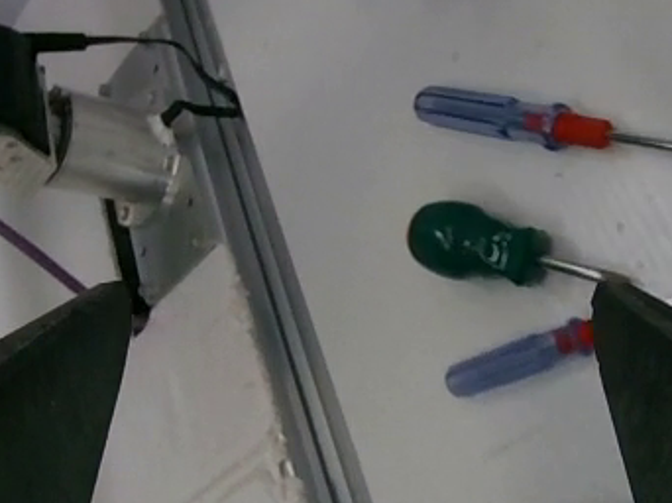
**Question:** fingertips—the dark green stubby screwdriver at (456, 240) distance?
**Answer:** About 17.7 cm.

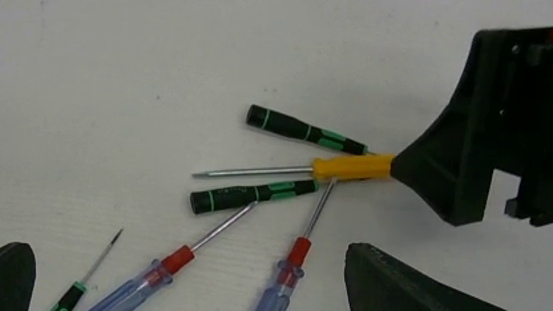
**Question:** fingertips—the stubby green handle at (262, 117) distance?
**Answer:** About 26.2 cm.

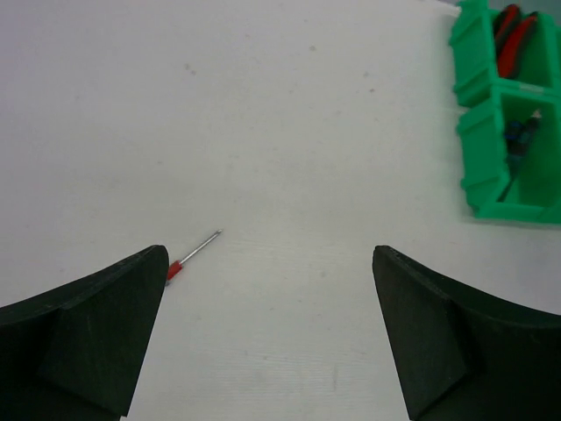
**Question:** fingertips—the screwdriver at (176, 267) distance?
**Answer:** About 25.5 cm.

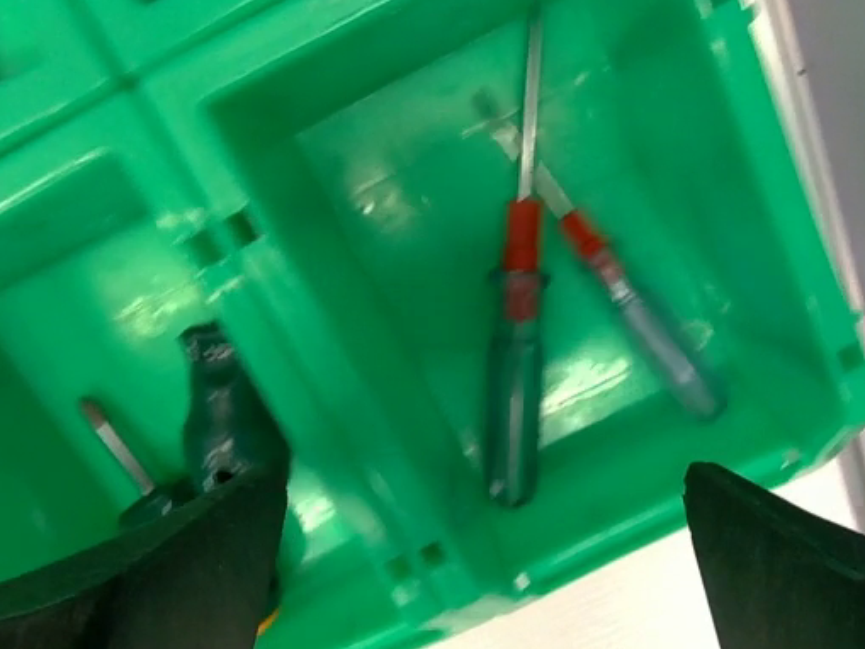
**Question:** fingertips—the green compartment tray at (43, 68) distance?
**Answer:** About 12.4 cm.

